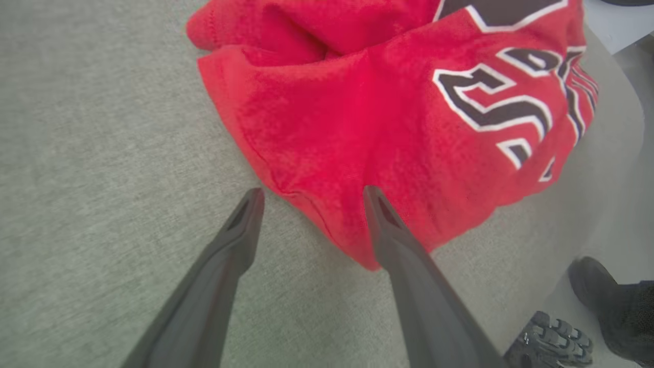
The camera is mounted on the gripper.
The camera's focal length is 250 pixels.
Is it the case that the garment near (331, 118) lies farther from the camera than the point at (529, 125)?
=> yes
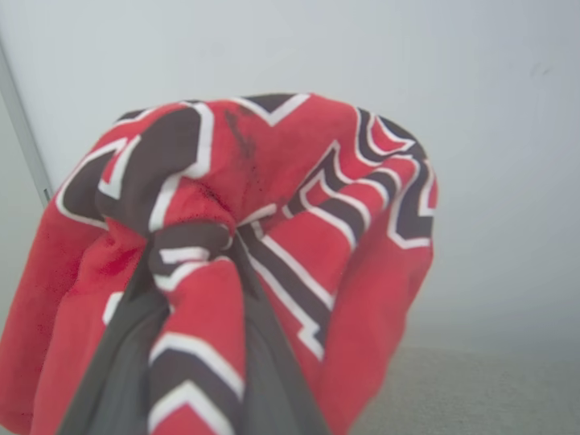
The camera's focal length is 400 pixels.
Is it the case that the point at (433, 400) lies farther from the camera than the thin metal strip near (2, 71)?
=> no
